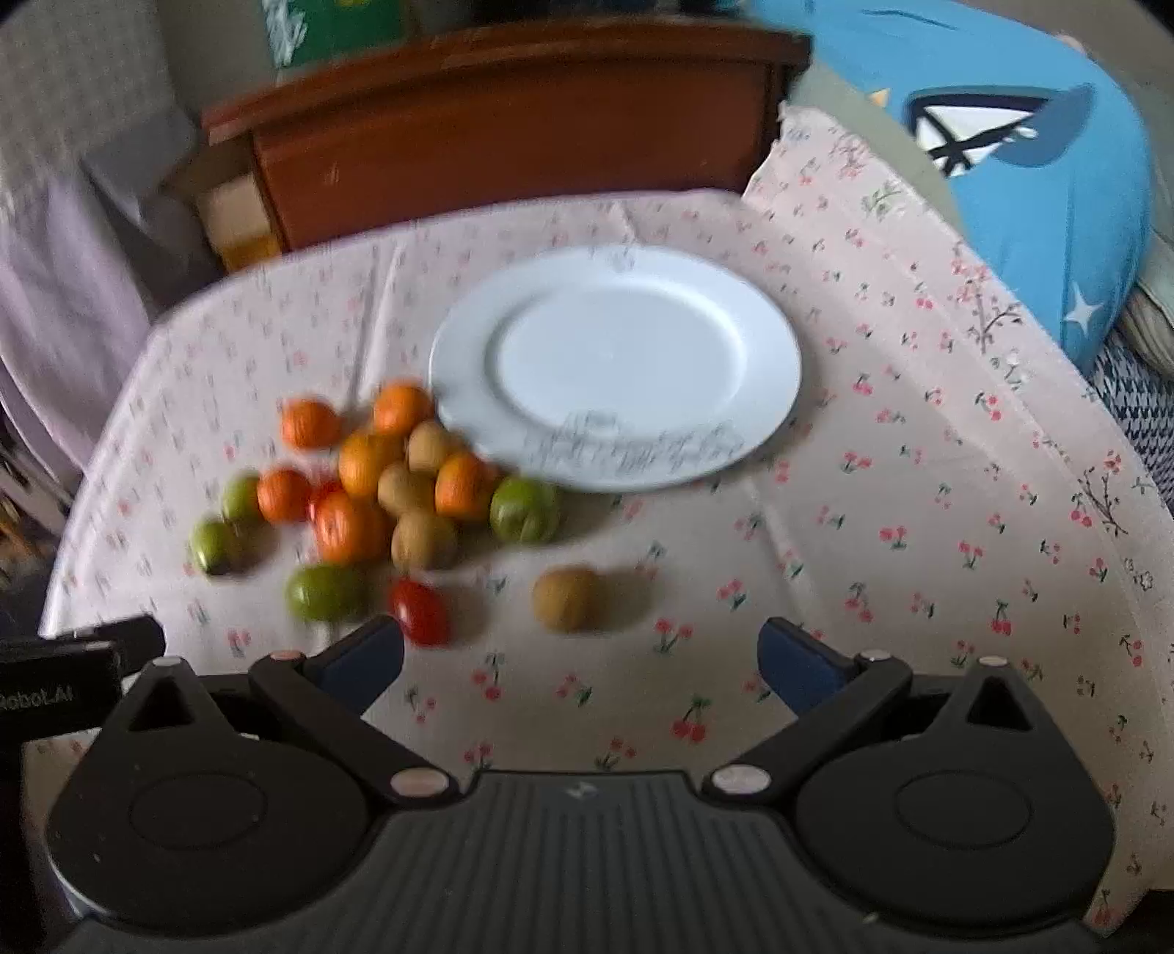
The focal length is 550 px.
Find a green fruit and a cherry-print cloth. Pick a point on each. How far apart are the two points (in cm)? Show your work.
Green fruit: pixel (523, 508), depth ≈ 21.6 cm
Cherry-print cloth: pixel (947, 501), depth ≈ 22.6 cm
Offset across the image ≈ 20.4 cm
Depth offset = 22.6 - 21.6 = 1.0 cm
Distance = sqrt(offset across the image^2 + depth offset^2) = sqrt(20.4^2 + 1.0^2) = 20.4 cm
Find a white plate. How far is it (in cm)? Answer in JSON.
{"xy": [613, 365], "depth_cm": 29.4}
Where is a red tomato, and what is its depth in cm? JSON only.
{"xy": [413, 604], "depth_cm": 20.2}
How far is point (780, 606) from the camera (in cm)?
20.7
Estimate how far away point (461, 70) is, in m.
0.308
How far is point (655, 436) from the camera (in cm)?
25.6
